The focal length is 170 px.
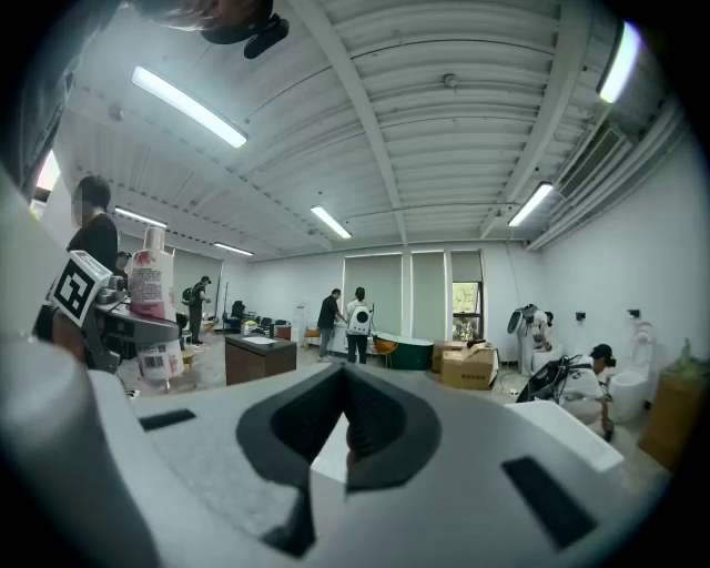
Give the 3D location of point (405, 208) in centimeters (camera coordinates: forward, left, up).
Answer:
(237.4, -83.3, 115.3)

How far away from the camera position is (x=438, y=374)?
2548 millimetres

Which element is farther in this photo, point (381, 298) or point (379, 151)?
point (381, 298)

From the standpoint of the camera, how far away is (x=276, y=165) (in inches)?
67.60

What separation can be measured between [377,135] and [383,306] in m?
3.304

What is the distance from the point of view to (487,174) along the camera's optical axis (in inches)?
62.44

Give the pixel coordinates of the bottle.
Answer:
(151, 283)

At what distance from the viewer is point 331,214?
2.363 metres

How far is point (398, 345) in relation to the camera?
2923 mm

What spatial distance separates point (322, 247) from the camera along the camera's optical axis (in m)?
4.411

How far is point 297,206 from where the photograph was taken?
267.5 centimetres

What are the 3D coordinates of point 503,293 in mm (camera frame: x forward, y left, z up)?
(2920, -3320, -223)

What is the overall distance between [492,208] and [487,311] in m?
2.113

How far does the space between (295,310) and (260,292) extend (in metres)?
1.815

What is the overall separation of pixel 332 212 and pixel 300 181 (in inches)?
35.66

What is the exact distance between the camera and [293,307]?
4692 mm

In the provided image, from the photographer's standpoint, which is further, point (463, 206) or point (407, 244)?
point (407, 244)

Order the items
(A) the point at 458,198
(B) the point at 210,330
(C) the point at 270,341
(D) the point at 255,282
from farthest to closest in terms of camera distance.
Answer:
(D) the point at 255,282
(B) the point at 210,330
(A) the point at 458,198
(C) the point at 270,341
